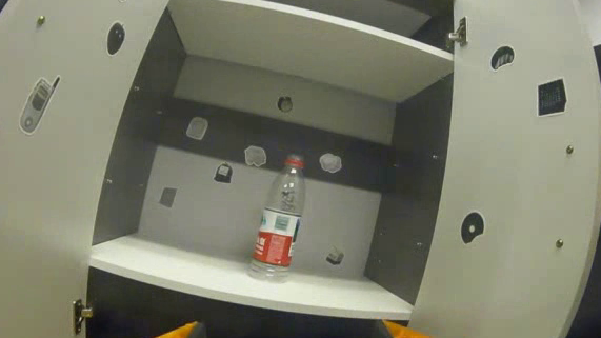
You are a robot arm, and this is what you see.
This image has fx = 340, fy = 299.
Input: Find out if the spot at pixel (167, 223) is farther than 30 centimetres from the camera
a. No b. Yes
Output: b
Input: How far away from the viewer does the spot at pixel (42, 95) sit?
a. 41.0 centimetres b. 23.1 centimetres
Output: b
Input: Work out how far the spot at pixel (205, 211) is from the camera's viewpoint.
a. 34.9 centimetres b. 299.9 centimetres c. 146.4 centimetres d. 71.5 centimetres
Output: d
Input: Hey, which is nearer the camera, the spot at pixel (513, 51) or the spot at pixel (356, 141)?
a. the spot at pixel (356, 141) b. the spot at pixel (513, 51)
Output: b
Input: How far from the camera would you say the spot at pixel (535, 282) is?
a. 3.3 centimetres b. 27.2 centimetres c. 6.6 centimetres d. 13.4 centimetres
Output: b
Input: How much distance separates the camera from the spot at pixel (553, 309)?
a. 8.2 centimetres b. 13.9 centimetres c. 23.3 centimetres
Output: c
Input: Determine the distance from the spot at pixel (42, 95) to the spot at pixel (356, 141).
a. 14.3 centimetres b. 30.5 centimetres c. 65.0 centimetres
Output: c
